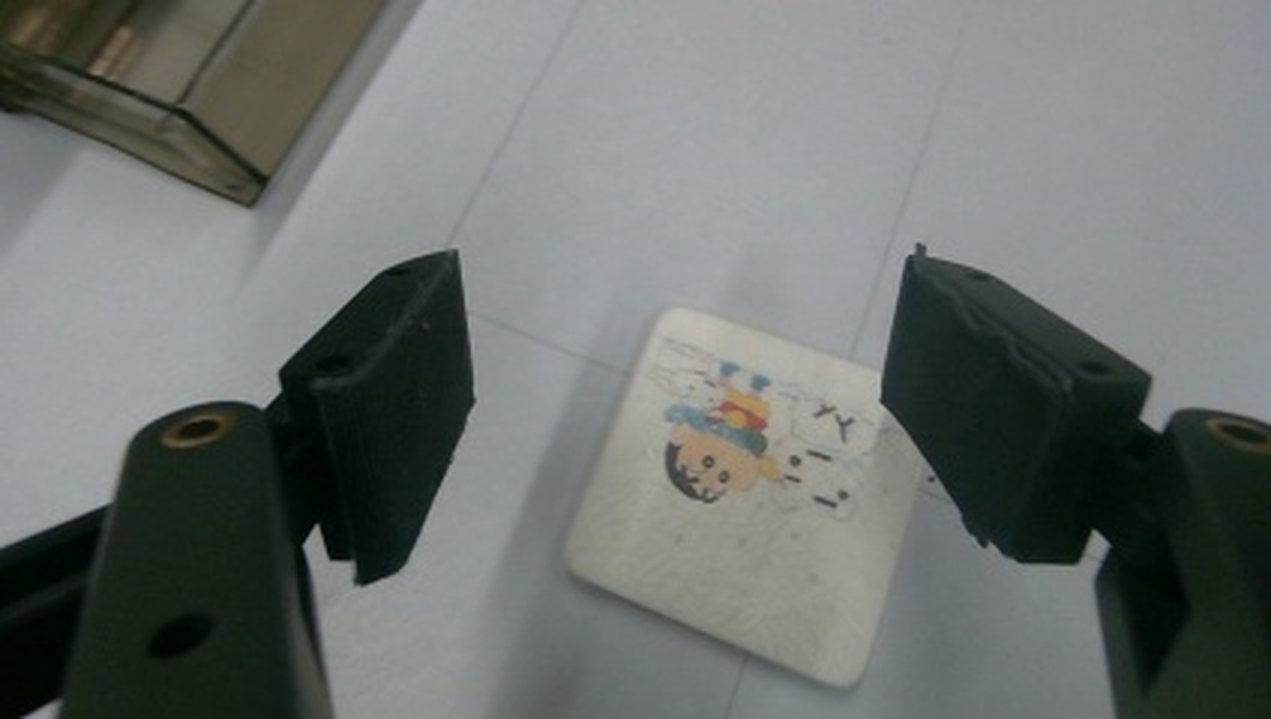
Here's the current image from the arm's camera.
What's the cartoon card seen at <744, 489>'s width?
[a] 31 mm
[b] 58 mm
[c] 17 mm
b
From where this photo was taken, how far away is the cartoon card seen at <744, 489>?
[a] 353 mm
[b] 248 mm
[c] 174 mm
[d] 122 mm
d
